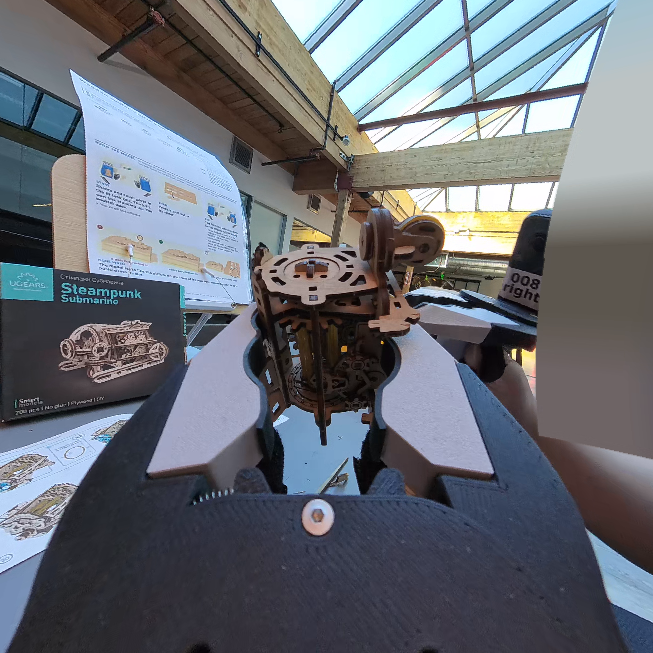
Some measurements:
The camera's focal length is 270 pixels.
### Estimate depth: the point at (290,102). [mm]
Approximately 3600 mm

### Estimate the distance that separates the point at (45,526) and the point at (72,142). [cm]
Approximately 445.2 cm

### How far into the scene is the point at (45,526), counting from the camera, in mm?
Approximately 202 mm

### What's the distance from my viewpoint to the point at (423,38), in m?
Approximately 4.082 m

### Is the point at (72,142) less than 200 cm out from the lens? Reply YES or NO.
NO

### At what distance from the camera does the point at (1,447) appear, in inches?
Approximately 10.6 in

